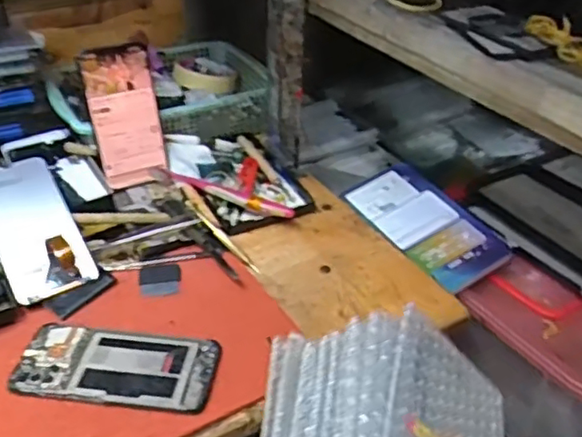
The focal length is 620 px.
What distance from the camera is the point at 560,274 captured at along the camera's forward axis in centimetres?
61.7

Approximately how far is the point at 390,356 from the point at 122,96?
454 mm

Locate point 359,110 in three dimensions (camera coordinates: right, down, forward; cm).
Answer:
(11.3, -17.8, 103.1)

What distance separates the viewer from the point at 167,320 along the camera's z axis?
1.790 ft

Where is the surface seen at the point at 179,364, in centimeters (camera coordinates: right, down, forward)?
(-9.0, 11.8, 50.0)

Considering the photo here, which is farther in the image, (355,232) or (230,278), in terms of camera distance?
(355,232)

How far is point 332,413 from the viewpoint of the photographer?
12.91 inches

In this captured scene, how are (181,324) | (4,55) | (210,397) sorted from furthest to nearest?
(4,55)
(181,324)
(210,397)

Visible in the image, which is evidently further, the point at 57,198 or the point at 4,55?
the point at 4,55

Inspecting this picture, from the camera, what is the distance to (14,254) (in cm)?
56.0

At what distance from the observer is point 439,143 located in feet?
3.165

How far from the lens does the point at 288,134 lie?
71.2cm

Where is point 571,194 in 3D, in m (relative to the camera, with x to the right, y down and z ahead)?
(0.309, -0.027, 0.691)

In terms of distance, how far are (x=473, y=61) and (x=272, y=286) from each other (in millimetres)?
266

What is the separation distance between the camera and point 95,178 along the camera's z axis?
0.689 meters

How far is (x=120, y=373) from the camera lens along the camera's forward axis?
49.3cm

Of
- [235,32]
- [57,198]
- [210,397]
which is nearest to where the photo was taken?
[210,397]

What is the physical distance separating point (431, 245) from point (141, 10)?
47.4cm

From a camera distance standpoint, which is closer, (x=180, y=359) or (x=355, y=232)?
(x=180, y=359)

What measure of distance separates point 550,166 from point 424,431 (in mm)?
514

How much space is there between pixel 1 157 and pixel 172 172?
19.7 cm

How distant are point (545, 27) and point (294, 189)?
324 mm

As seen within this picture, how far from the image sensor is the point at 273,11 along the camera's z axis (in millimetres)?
635
